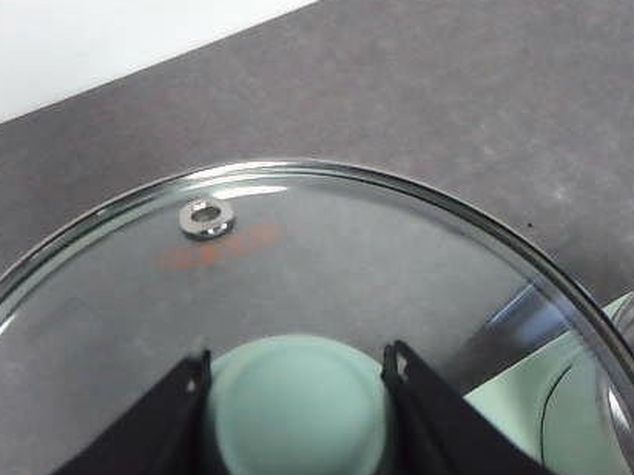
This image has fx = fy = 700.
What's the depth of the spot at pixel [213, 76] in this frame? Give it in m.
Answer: About 0.588 m
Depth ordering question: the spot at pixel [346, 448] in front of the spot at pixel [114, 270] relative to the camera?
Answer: Yes
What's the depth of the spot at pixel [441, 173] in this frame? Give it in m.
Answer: About 0.547 m
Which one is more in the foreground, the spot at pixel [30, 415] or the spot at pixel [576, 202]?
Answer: The spot at pixel [30, 415]
